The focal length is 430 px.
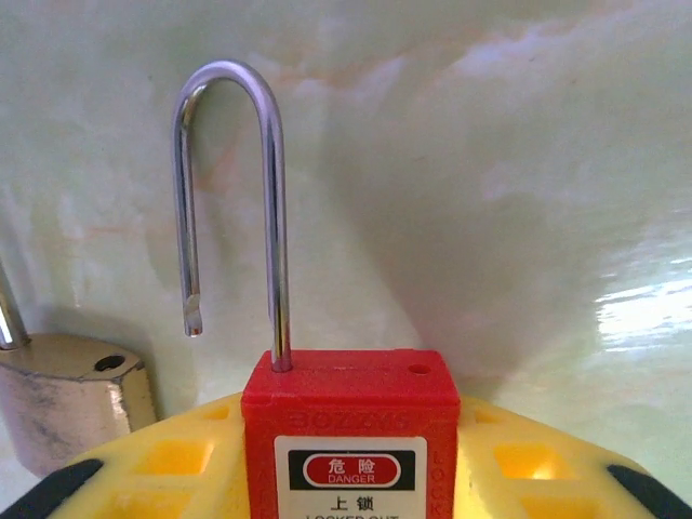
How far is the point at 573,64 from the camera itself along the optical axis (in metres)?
0.068

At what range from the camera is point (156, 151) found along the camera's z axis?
95 mm

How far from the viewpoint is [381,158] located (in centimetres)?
8.1

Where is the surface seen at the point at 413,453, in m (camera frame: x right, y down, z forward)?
(0.012, 0.033, 0.072)

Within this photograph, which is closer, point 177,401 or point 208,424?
point 208,424

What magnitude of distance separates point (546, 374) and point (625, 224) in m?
0.033

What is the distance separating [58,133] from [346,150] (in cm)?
7.1

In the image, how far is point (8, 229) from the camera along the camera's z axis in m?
0.116

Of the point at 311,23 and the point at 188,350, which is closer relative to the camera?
the point at 311,23

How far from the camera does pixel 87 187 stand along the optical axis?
0.339 ft

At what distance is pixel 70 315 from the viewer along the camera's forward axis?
0.394ft

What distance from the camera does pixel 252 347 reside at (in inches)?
4.15

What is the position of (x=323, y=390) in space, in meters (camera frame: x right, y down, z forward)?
(-0.004, 0.023, 0.073)

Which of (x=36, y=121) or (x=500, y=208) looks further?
(x=36, y=121)

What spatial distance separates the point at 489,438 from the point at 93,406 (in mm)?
94

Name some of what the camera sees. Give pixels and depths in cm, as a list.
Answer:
- red safety padlock [346,421]: 7.1 cm
- brass padlock [69,400]: 10.6 cm
- counter [487,163]: 7.6 cm

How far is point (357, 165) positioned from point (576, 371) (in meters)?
0.060

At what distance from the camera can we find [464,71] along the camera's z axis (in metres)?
0.072
